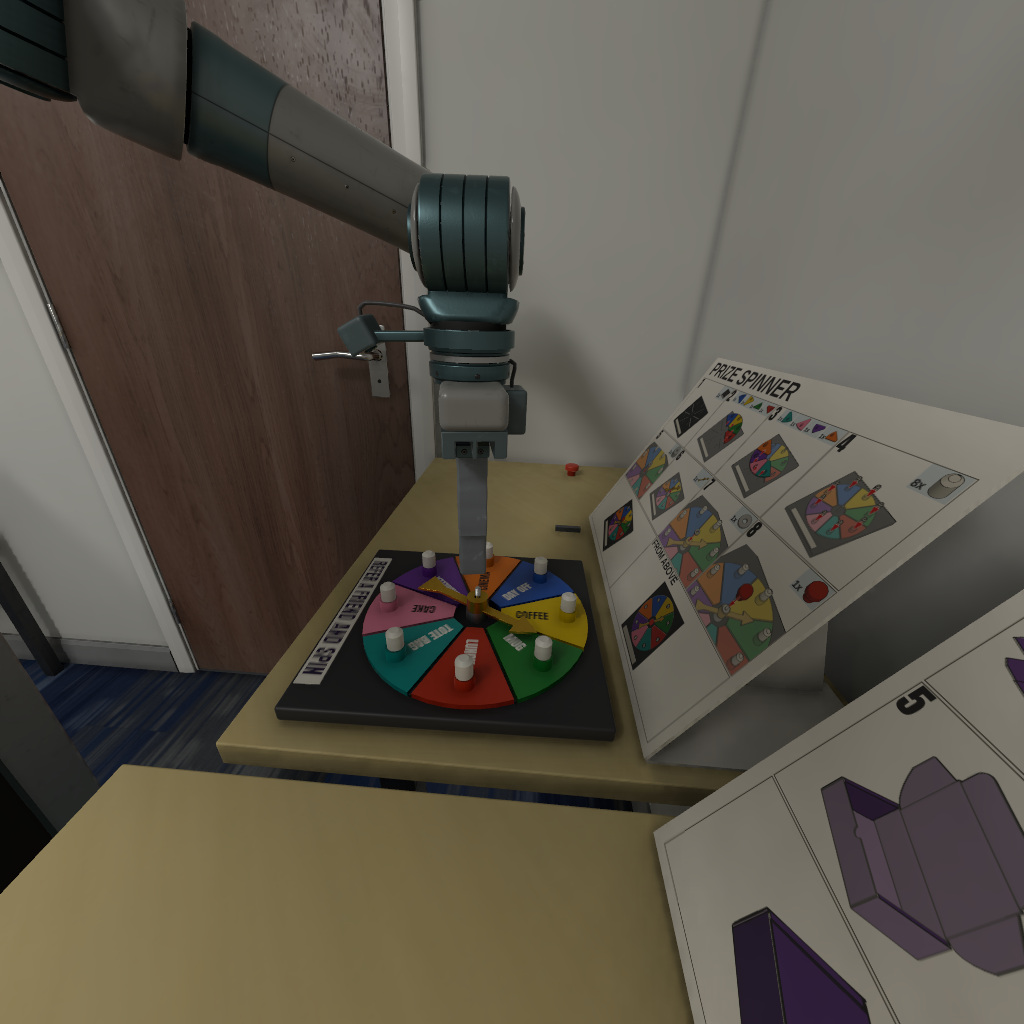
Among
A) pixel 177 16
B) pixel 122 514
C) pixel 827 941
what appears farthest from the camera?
pixel 122 514

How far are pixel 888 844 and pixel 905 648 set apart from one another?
0.240 meters

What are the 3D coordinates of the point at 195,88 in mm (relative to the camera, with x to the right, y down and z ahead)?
(-276, -369, 355)

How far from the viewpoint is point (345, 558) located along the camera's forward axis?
3.721 ft

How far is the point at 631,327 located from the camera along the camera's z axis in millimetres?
836

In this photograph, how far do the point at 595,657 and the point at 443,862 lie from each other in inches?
7.79

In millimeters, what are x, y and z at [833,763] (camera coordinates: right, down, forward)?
(158, 124, 201)

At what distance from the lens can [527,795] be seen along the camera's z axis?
1.047 meters

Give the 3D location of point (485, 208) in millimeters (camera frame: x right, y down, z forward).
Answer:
(-16, -188, 253)

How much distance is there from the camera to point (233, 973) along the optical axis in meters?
0.208

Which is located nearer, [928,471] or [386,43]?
[928,471]

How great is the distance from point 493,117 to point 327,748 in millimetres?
961

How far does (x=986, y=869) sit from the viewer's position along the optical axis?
5.69 inches

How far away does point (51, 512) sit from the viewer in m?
1.133

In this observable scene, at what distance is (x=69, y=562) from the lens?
1205mm

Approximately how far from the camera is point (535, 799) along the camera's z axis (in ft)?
3.408

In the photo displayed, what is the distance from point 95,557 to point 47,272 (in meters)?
0.754

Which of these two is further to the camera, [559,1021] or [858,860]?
[559,1021]

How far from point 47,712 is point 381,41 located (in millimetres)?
1109

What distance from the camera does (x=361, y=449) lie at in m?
0.993

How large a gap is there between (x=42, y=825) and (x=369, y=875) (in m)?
0.605

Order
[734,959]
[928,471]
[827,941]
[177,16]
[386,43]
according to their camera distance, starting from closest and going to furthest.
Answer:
1. [827,941]
2. [734,959]
3. [928,471]
4. [177,16]
5. [386,43]
